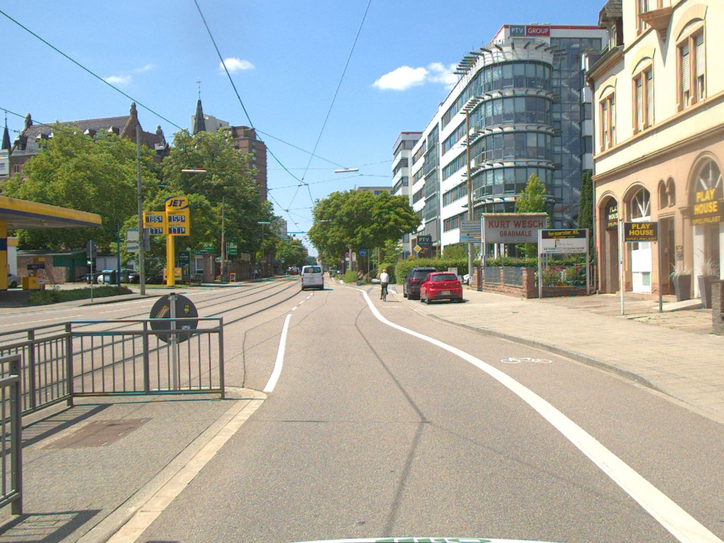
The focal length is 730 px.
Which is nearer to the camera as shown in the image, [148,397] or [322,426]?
[322,426]

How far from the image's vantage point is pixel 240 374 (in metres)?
10.7

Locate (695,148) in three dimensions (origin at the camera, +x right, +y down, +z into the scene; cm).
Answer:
(1013, -358, 2178)

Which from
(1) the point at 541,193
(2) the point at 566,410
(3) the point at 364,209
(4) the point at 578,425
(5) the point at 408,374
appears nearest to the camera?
(4) the point at 578,425

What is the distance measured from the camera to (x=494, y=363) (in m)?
11.8

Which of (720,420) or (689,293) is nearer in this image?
(720,420)

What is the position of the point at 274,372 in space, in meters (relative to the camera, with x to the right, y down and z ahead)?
(-1.29, 1.42, 10.87)

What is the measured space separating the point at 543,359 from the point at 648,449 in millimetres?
6257

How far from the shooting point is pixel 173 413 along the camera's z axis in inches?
309

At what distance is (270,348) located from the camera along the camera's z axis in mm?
14325

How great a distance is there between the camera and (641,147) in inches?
1031

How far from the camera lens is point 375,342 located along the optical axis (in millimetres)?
15293

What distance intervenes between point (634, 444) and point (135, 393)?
591 centimetres

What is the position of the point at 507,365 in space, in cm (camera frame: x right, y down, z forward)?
(228, 142, 1144)

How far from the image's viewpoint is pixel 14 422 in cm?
461

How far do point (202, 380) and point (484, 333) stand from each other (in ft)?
29.6

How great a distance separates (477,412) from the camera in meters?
7.68

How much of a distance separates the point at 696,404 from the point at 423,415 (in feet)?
10.7

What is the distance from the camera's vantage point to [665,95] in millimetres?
24063

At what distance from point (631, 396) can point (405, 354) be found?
5096 millimetres

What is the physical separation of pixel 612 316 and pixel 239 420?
14322mm

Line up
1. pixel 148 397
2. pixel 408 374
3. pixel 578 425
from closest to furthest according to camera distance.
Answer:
pixel 578 425 < pixel 148 397 < pixel 408 374

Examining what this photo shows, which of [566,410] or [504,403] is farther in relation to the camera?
[504,403]
